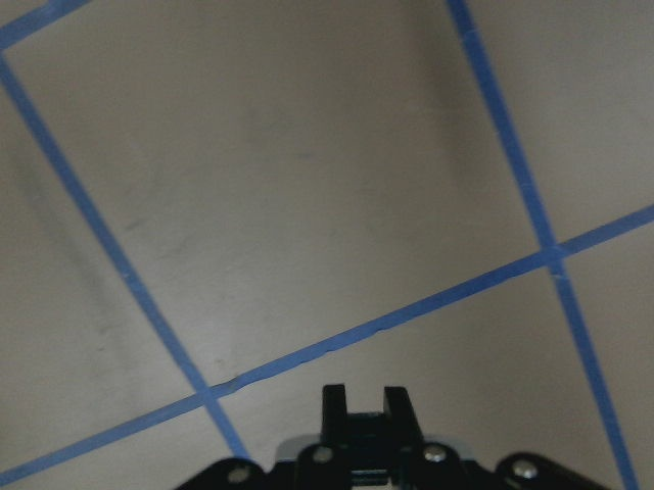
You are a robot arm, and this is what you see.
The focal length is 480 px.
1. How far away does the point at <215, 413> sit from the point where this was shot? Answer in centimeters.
31.2 centimeters
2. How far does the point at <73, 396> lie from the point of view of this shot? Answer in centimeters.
30.7 centimeters
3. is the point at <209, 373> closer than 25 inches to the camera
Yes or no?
Yes
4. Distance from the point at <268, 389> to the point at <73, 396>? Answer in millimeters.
127 millimeters
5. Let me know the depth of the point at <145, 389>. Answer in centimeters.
30.7 centimeters
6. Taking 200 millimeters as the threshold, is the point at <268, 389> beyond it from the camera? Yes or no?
Yes
